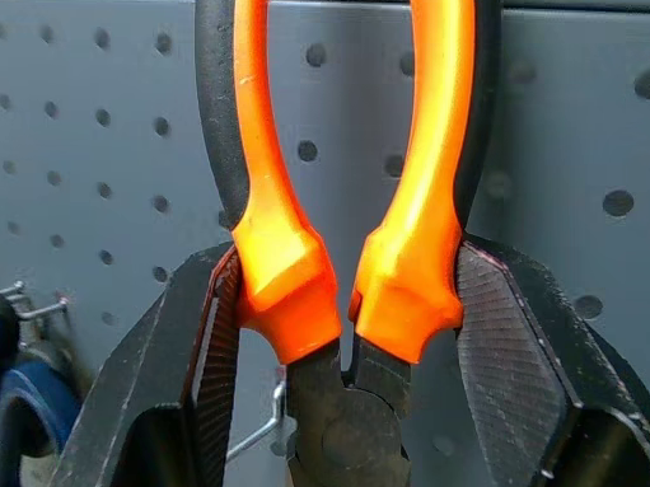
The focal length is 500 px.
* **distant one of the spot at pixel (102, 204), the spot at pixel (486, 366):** the spot at pixel (102, 204)
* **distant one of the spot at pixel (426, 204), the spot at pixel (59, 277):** the spot at pixel (59, 277)
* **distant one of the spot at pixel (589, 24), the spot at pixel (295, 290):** the spot at pixel (589, 24)
